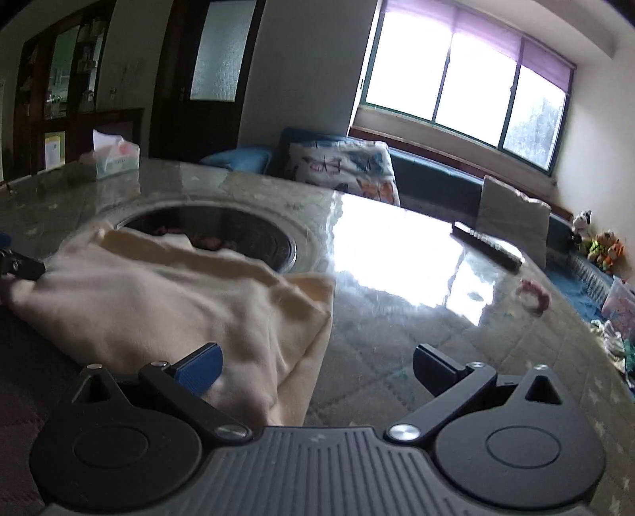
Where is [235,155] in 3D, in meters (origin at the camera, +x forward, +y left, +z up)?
(1.406, 0.427, 0.625)

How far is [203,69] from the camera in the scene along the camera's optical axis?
77.74 inches

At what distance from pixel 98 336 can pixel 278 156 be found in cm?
183.9

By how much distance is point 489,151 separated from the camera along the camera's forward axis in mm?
2191

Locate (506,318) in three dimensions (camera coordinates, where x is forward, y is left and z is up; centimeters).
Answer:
(30.0, -22.7, -5.2)

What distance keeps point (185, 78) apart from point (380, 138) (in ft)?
5.820

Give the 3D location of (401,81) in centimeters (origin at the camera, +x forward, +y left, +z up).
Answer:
(217.7, -76.1, 175.7)

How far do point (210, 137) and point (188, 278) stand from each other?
2350mm

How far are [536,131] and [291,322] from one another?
3.247m

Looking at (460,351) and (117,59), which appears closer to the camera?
(460,351)

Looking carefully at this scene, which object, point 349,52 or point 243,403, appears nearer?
point 243,403

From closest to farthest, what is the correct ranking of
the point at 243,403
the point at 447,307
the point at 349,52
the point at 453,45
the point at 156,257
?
1. the point at 243,403
2. the point at 156,257
3. the point at 447,307
4. the point at 349,52
5. the point at 453,45

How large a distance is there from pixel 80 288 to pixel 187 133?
2511 mm

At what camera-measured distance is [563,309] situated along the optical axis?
0.361 metres

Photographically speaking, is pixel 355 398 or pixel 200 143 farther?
pixel 200 143

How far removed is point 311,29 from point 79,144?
236.5 cm

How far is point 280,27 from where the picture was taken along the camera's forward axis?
4.977 ft

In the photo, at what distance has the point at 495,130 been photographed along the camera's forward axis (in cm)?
219.9

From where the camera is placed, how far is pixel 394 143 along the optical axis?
209.1 centimetres

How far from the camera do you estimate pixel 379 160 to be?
1.606 metres

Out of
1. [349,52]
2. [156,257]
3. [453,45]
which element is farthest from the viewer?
[453,45]

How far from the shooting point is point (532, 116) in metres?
2.016

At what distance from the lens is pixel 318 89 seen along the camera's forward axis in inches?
68.19
